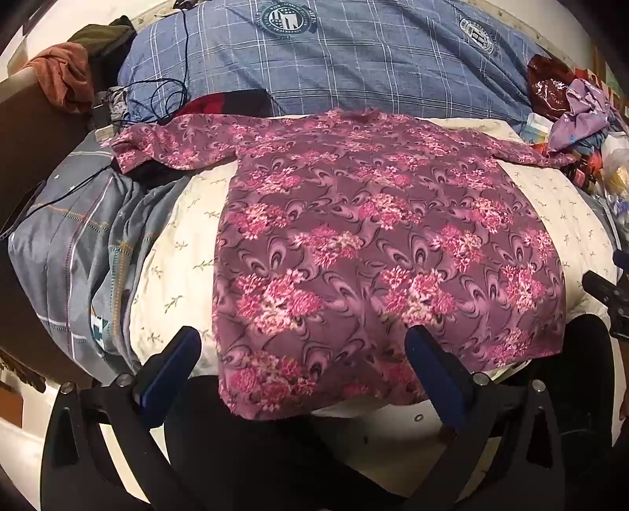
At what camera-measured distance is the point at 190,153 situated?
1.229 feet

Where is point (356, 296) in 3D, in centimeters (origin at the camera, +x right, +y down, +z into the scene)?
(4.3, 3.1, 19.4)

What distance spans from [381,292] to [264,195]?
16.9 cm

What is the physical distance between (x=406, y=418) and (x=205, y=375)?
46.5 cm

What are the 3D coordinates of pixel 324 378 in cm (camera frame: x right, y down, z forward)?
(1.6, 9.7, 17.9)

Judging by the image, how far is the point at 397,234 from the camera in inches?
8.62

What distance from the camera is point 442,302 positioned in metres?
0.186

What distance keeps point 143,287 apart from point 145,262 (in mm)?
35

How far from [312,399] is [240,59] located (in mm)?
621

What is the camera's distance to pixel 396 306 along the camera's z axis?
18.9 centimetres

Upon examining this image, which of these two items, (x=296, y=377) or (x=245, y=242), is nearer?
(x=296, y=377)

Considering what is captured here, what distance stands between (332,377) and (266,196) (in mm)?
202

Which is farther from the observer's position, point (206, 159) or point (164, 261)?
point (206, 159)

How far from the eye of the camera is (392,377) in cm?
17.1

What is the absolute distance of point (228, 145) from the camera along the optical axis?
0.386 m

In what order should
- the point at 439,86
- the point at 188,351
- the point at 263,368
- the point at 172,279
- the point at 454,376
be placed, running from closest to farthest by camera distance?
the point at 454,376 < the point at 188,351 < the point at 263,368 < the point at 172,279 < the point at 439,86

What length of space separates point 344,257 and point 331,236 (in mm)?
27

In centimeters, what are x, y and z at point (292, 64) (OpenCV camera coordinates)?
(-2.7, -42.6, 40.5)

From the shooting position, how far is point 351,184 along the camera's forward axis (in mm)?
268

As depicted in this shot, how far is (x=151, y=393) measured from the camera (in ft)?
0.190

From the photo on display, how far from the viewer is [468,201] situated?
0.241 meters

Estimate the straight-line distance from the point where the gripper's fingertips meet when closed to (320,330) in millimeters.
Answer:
61

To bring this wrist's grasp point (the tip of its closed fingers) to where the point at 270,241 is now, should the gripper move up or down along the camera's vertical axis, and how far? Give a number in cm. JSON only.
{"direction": "up", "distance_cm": 5.1}

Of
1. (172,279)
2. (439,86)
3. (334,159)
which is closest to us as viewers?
(172,279)

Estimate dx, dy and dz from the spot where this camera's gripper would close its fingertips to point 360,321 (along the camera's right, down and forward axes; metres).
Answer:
(0.045, 0.016, 0.057)

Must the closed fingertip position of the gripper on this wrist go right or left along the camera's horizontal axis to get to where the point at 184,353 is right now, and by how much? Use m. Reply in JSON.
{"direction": "left", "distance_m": 0.049}

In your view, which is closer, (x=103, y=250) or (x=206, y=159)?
(x=103, y=250)
